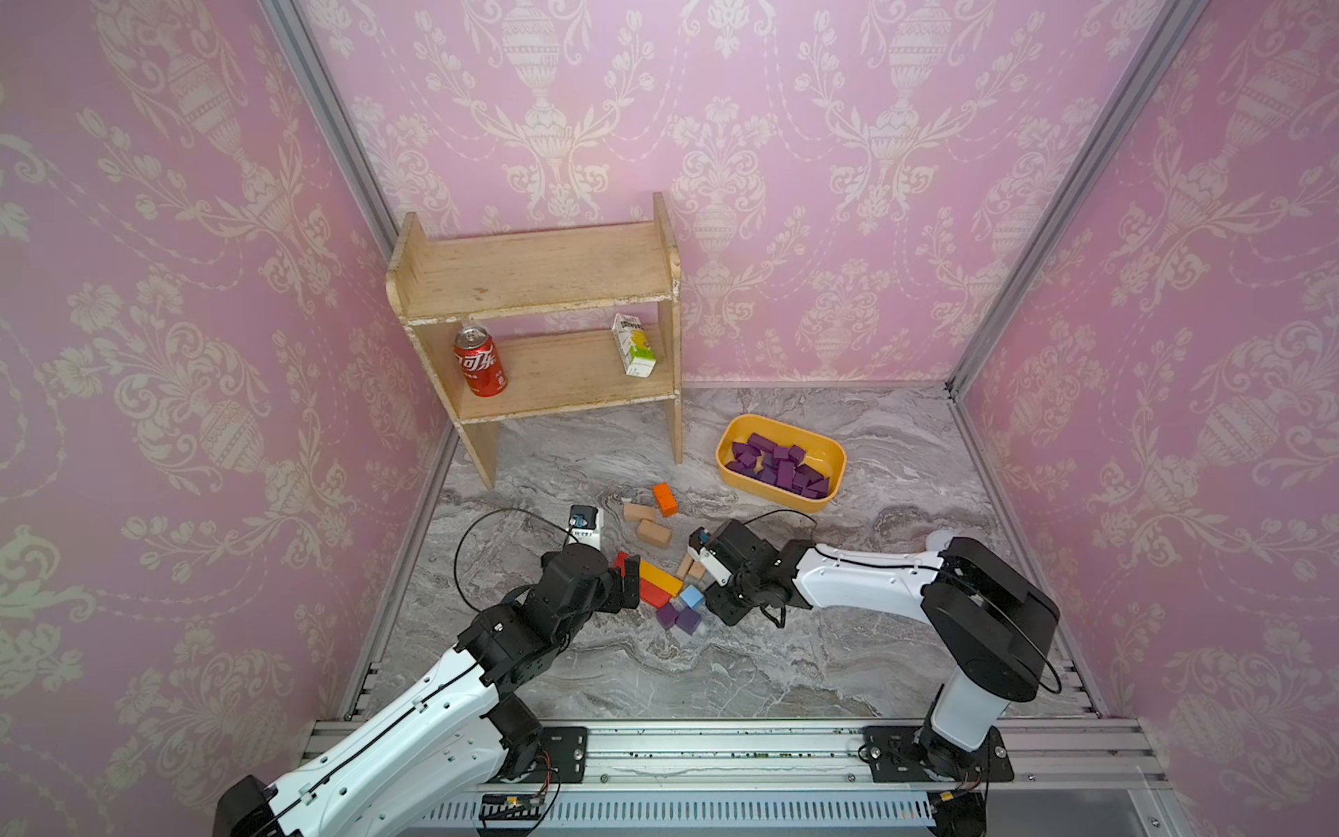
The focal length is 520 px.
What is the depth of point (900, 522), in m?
1.000
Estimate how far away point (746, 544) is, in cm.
71.6
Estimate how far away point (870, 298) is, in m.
1.079
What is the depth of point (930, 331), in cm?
115.2
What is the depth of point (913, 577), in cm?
51.4
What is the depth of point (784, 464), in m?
1.047
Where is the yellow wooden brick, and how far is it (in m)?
(650, 573), 0.925 m
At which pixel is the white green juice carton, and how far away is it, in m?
(637, 358), 0.906 m
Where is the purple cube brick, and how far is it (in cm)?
(687, 619), 86.2 cm
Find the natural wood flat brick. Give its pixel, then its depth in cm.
(653, 532), 96.0 cm
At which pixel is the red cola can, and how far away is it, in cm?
(476, 354), 83.9 cm
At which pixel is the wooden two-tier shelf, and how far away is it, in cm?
(523, 324), 113.3 cm
